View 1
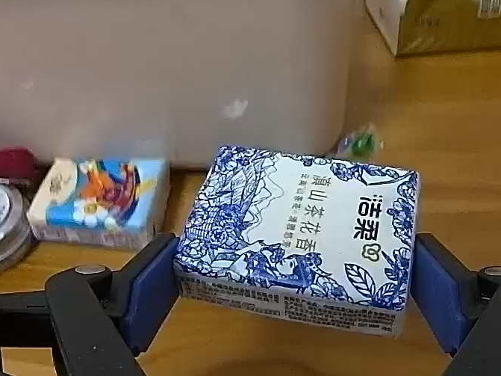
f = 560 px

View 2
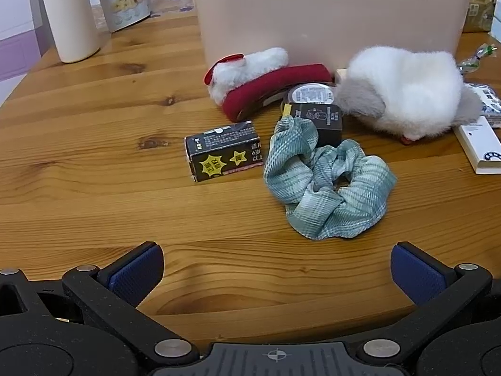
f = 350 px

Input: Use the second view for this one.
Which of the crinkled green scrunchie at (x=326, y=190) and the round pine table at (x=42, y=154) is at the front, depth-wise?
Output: crinkled green scrunchie
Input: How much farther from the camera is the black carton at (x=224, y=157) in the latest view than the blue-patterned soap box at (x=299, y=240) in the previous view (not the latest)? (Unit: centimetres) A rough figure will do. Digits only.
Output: 11
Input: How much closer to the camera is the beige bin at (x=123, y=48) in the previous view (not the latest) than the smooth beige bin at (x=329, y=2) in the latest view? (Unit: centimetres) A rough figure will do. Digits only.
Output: 4
